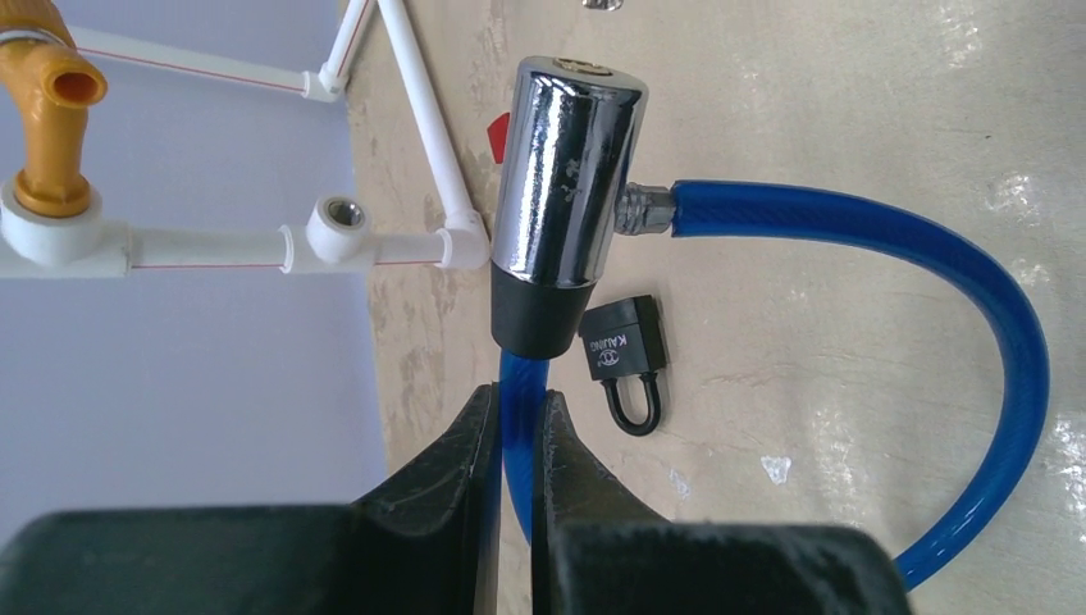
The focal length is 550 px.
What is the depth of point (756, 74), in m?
0.299
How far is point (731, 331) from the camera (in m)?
0.318
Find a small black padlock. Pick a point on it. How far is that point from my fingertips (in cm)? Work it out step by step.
Where the fingertips would meet: pixel (521, 403), depth ≈ 14.8 cm
Small black padlock: pixel (620, 326), depth ≈ 34.9 cm
Ahead = object depth − fingertip depth = 34.9 − 14.8 = 20.1 cm
Right of the fingertips ≈ 5.1 cm
Down from the fingertips ≈ -1.6 cm
Distance = √(ahead² + right² + down²) = √(20.1² + 5.1² + (-1.6)²) = 20.8 cm
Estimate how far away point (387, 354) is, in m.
0.667
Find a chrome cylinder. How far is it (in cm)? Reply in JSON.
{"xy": [578, 101], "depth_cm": 9.0}
